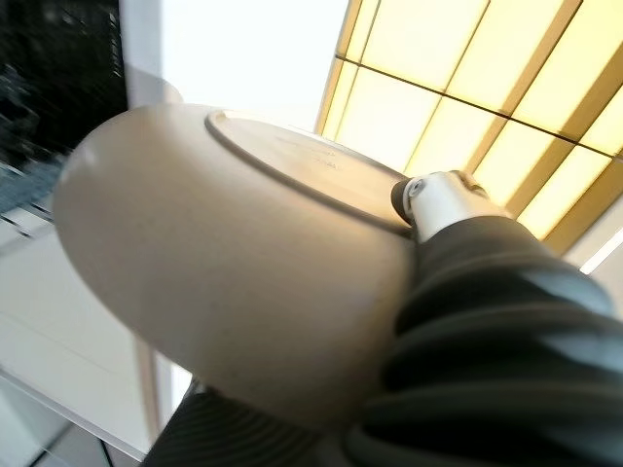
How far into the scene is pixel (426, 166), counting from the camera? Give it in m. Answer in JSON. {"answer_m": 0.815}
